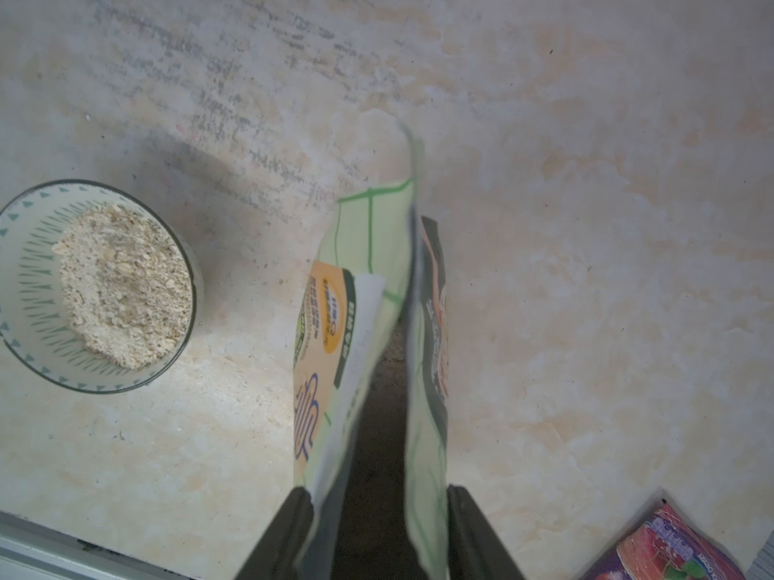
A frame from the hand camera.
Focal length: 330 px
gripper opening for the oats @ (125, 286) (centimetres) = 8.0
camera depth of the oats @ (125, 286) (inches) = 7.9
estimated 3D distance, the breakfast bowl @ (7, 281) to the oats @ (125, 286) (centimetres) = 5.9
